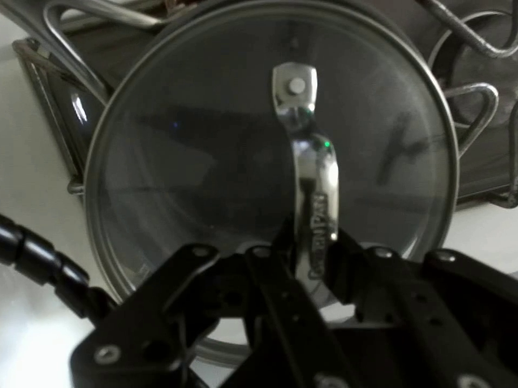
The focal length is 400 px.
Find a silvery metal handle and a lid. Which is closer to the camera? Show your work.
Silvery metal handle: at (295, 78), depth ≈ 16.1 cm
Lid: at (189, 175), depth ≈ 18.8 cm
Depths: 16.1 < 18.8
Closer: silvery metal handle
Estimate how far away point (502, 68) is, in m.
0.296
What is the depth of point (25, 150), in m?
0.307
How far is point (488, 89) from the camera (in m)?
0.277
